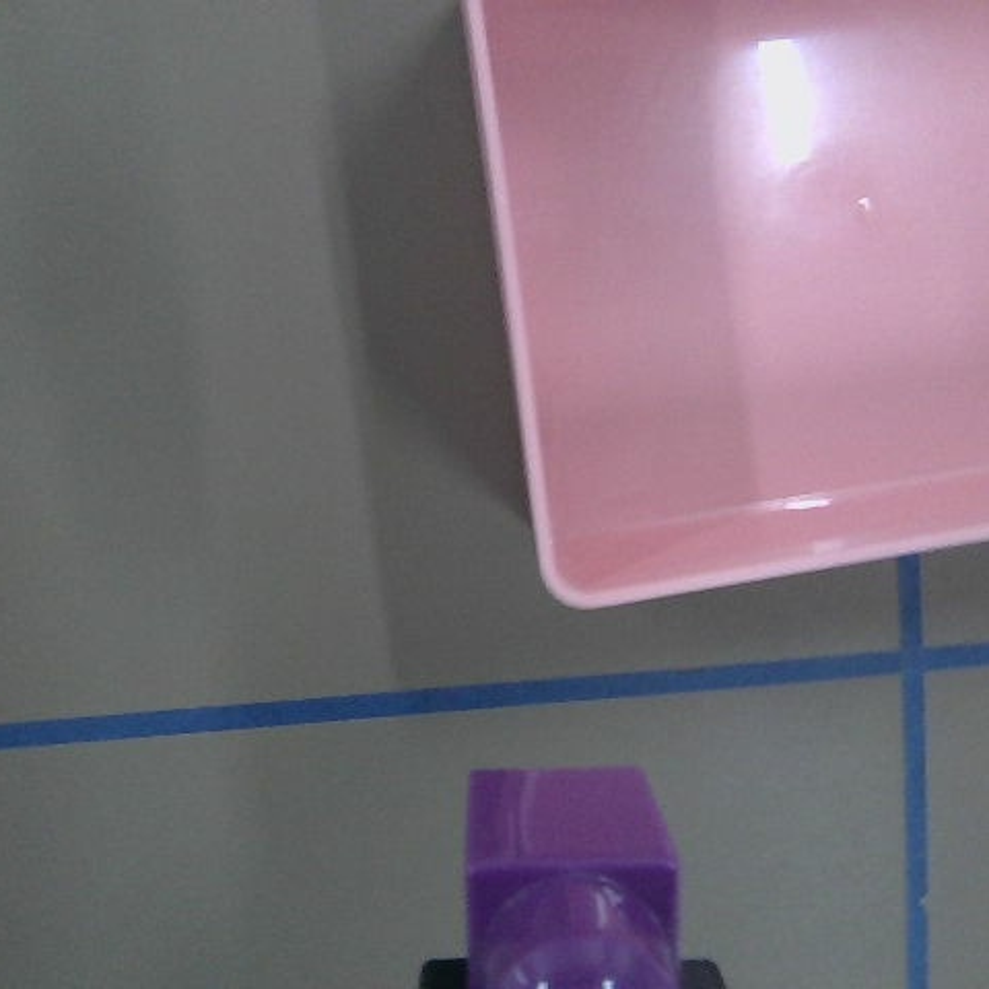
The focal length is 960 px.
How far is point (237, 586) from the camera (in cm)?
38.5
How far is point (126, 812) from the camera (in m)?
0.385
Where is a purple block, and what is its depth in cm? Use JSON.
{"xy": [569, 845], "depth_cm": 16.4}
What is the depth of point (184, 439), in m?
0.380
